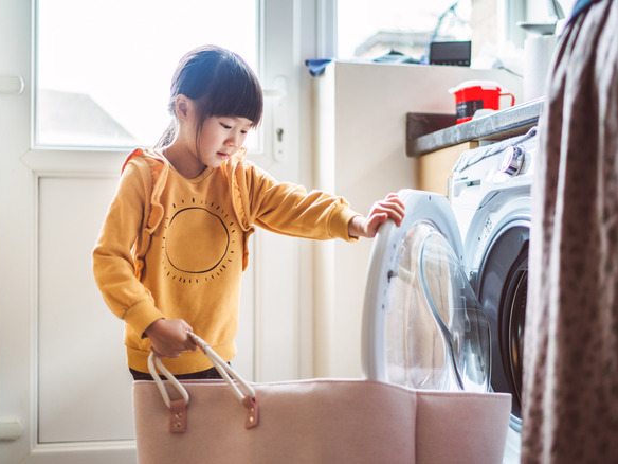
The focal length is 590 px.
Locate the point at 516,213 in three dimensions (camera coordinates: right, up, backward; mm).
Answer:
(357, 32, -1030)

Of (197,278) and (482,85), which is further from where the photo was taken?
(482,85)

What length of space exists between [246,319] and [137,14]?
0.97 metres

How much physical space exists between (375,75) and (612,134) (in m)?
1.18

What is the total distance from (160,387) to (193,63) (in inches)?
24.6

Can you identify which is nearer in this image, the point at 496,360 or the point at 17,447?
the point at 496,360

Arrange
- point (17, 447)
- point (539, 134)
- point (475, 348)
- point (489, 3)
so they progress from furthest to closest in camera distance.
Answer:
1. point (489, 3)
2. point (17, 447)
3. point (475, 348)
4. point (539, 134)

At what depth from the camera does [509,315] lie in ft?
3.67

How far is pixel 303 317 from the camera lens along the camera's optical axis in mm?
1818

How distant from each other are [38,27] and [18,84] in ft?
0.61

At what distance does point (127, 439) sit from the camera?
1687mm

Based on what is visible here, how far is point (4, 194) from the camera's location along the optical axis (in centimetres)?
162

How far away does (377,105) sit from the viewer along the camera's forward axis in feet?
5.47

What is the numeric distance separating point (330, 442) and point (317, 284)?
3.40 ft

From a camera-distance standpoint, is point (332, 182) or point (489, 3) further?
point (489, 3)

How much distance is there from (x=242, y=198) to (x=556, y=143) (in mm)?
678

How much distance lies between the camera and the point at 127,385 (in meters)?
1.69

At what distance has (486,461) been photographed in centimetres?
80

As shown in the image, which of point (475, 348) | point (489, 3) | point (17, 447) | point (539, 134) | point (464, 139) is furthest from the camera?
point (489, 3)

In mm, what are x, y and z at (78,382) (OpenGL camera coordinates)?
(-659, -432, -1667)

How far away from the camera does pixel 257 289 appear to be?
1.77 meters

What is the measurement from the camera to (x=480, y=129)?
1247 mm

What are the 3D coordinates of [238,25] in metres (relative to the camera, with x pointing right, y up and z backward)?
(-0.22, 0.63, -1.80)
